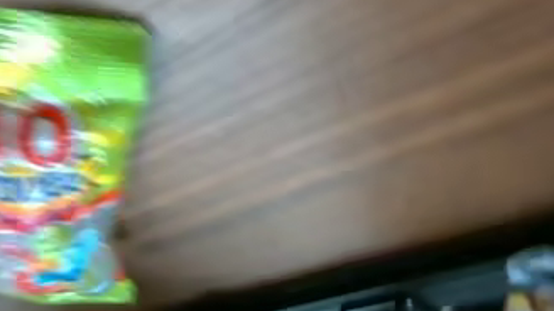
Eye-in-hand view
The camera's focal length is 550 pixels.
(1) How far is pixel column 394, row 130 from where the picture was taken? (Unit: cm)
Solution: 21.5
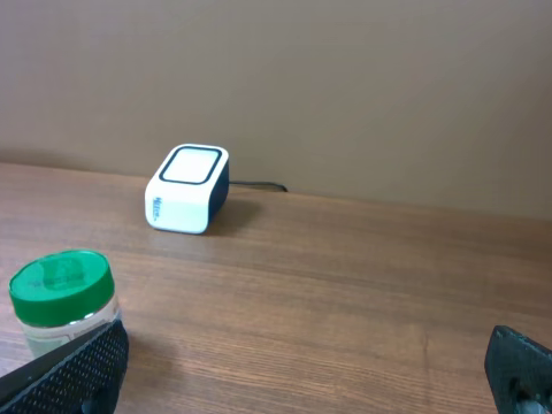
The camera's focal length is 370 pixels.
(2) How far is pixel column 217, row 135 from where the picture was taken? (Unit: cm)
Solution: 63.8
